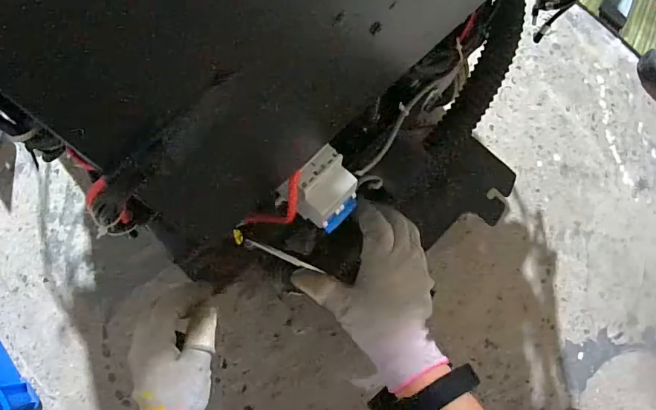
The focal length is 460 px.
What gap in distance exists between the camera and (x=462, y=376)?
1.122ft

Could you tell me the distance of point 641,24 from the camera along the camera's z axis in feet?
2.336

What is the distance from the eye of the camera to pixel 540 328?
0.581 metres

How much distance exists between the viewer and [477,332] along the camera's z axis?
22.94 inches

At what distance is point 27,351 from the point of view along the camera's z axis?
0.528 m

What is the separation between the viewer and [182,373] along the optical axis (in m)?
0.301

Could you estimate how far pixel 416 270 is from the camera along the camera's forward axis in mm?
364
